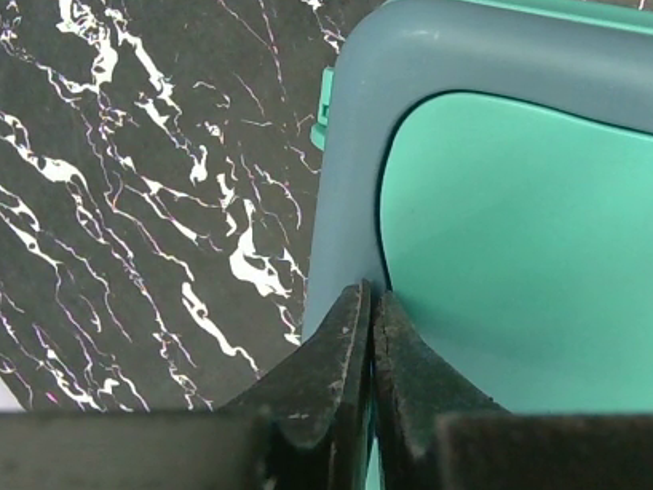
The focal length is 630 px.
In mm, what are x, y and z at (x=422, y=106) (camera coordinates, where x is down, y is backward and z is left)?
(-29, -129, -20)

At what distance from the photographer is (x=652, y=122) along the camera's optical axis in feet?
0.366

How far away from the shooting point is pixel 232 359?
0.391 m

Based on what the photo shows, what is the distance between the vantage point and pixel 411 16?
12.7cm

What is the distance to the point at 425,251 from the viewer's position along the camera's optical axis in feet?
0.457

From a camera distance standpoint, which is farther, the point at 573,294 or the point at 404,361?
the point at 573,294

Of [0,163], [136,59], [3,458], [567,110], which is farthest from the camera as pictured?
[0,163]

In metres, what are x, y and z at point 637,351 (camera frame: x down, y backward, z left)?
(0.023, -0.127, -0.066)

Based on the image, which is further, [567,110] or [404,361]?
[567,110]

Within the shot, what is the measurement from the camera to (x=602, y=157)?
0.383ft

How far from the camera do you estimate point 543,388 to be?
0.139 metres

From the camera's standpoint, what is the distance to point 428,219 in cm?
13.6

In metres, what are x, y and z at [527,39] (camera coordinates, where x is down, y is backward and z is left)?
(-0.040, -0.118, -0.039)

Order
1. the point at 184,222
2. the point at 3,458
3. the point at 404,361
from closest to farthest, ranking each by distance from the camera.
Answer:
the point at 3,458
the point at 404,361
the point at 184,222

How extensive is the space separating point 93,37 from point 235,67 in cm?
8.9

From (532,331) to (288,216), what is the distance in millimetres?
214

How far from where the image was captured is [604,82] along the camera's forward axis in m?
0.113

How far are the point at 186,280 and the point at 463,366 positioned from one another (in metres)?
0.263

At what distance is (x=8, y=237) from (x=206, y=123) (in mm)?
187

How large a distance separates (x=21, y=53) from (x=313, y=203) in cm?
19.7

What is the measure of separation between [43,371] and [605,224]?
44.4 centimetres

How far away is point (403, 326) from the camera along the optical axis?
0.112 meters
